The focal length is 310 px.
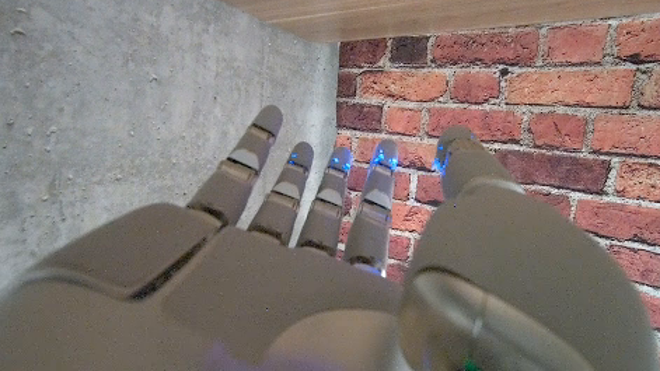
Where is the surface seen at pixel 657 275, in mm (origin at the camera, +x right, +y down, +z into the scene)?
(541, 136, 498)

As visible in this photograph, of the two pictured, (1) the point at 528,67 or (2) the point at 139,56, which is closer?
(2) the point at 139,56

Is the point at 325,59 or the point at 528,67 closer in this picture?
the point at 528,67

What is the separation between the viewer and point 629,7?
0.44 metres

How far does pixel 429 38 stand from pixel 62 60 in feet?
1.97

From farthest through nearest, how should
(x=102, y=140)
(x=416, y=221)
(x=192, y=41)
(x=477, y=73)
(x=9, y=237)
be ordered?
(x=416, y=221) > (x=477, y=73) > (x=192, y=41) > (x=102, y=140) > (x=9, y=237)

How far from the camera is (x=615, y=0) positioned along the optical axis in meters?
0.42

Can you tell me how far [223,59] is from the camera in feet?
1.84

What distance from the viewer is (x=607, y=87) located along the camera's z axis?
0.50 m

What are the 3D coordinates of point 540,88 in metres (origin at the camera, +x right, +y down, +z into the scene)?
(0.382, -0.162, 0.545)

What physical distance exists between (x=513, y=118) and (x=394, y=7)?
0.29 meters

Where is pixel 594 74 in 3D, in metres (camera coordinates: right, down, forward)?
(0.447, -0.173, 0.503)

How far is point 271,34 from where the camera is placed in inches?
25.65

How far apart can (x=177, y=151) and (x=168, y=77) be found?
0.11 m

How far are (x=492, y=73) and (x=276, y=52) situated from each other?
1.452 feet

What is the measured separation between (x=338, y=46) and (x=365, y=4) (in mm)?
253

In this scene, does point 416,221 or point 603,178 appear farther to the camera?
point 416,221

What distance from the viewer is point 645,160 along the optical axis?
48.6cm

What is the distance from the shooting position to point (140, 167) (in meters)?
0.47

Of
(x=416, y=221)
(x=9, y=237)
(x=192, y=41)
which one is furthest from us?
(x=416, y=221)

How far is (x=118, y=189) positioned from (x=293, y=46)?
0.46 meters

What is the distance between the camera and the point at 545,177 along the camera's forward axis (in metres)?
0.56

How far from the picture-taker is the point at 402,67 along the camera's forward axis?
667mm
